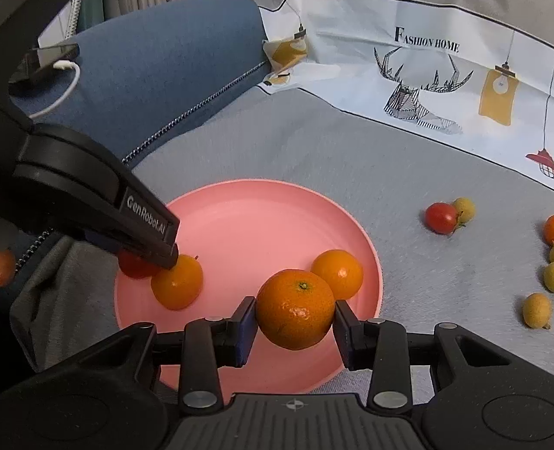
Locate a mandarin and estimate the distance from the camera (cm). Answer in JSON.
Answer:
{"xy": [294, 307], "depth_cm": 12.1}

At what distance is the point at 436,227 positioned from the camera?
28.1 cm

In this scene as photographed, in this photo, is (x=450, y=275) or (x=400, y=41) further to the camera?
(x=400, y=41)

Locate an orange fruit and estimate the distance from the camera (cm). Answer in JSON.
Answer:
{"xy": [177, 282], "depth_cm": 21.5}

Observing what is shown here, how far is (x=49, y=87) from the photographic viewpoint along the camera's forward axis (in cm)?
21.4

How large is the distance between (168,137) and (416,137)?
32.0 cm

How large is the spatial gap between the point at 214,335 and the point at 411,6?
1.907 ft

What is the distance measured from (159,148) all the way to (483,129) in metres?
0.455

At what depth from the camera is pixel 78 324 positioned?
210mm

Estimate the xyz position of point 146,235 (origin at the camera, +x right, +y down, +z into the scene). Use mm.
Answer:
(-52, 4, 122)

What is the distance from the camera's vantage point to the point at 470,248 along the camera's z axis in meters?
0.269

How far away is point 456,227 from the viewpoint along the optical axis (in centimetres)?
28.0

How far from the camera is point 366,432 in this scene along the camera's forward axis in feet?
0.153

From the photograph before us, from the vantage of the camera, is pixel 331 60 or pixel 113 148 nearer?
pixel 113 148

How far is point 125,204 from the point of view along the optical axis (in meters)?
0.105

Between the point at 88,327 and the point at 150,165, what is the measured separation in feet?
0.573

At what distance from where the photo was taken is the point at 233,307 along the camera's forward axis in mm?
230

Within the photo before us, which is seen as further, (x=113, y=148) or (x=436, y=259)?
(x=113, y=148)

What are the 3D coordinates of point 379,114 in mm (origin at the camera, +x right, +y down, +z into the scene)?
(147, -161, 435)
